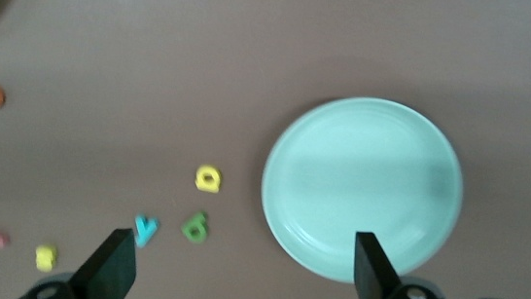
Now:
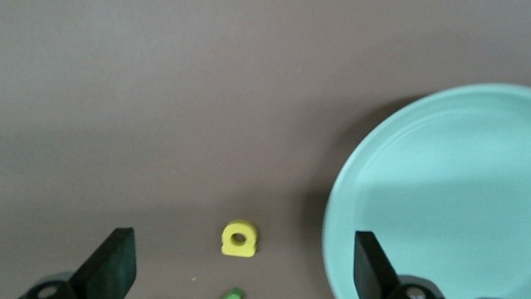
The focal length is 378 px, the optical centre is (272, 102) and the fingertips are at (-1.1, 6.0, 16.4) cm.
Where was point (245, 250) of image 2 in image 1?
[212, 187]
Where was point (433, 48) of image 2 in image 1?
[349, 67]
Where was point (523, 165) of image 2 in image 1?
[398, 151]
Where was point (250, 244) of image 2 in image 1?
[215, 183]
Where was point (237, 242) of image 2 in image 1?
[207, 181]
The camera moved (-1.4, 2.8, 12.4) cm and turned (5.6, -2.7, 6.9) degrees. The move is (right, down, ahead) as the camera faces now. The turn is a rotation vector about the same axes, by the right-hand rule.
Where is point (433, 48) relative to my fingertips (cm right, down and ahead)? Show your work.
Match in image 1: (349, 67)
Lens distortion: small
Without the rotation = (349, 67) rotated by (-5.6, 2.7, -6.9) degrees = (365, 94)
Shift in x = 365 − 433 = -68 px
Pixels from centre = 365 − 272 = 93 px
Depth = (focal length × move right − pixels from centre × move ahead) / shift = (378 × (-1.4) − 93 × 12.4) / (-68) = (-529.2 − 1153.2) / (-68) = -1682.4 / (-68) = 24.7 cm
Right of the camera = (x − centre x) × depth / focal length = (433 − 272) × 24.7 / 378 = 10.5 cm
Down from the camera = (y − centre y) × depth / focal length = (48 − 102) × 24.7 / 378 = -3.5 cm
Offset = (right, down, depth) − fingertips = (10.5, -3.5, 24.7) − (-1.1, 6.0, 16.4) = (11.6, -9.5, 8.3) cm
Between the fingers? no
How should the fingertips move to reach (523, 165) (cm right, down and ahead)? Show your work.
Match in image 1: (398, 151)
Lens distortion: small
Without the rotation = (398, 151) rotated by (-5.6, 2.7, -6.9) degrees = (428, 173)
Shift in x = 428 − 523 = -95 px
Pixels from centre = 428 − 272 = 156 px
Depth = (focal length × move right − pixels from centre × move ahead) / shift = (378 × (-1.4) − 156 × 12.4) / (-95) = (-529.2 − 1934.4) / (-95) = -2463.6 / (-95) = 25.9 cm
Right of the camera ≈ 17.4 cm
Down from the camera ≈ 4.3 cm
Offset = (right, down, depth) − fingertips = (17.4, 4.3, 25.9) − (-1.1, 6.0, 16.4) = (18.5, -1.7, 9.5) cm
Between the fingers? no
